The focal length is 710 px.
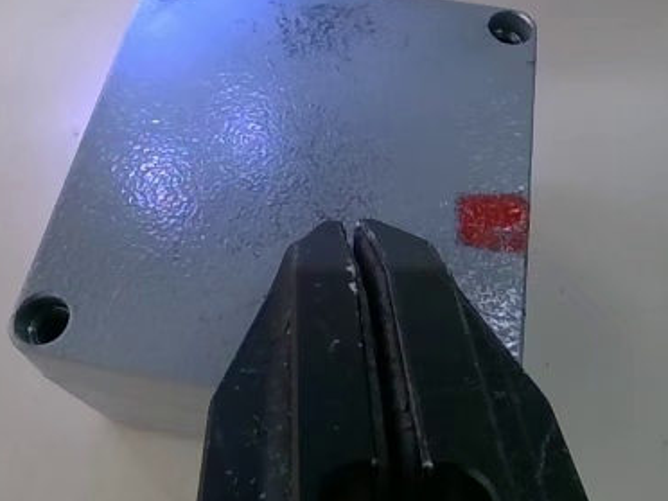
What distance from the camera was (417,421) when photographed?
0.205ft

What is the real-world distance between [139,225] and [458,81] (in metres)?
0.059

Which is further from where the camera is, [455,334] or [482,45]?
[482,45]

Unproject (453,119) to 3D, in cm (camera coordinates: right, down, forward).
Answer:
(2.0, -2.2, 11.8)

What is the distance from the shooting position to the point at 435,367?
2.64 inches

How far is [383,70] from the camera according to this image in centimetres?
12.1

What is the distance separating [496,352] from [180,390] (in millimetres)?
51

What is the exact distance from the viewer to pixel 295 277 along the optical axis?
0.079m

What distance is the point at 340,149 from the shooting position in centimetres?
11.4

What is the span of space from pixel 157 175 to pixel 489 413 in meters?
0.067

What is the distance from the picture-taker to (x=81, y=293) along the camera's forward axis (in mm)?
103

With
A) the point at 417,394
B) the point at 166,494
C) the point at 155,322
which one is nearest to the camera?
the point at 417,394

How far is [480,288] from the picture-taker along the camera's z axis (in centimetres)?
10.5

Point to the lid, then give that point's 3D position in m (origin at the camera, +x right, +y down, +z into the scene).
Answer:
(300,137), at (-0.005, -0.019, 0.114)

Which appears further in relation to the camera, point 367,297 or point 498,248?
point 498,248

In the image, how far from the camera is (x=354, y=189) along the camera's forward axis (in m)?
0.111

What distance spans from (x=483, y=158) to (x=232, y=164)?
0.133 ft

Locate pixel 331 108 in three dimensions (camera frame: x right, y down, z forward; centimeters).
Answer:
(-0.1, -2.4, 11.7)
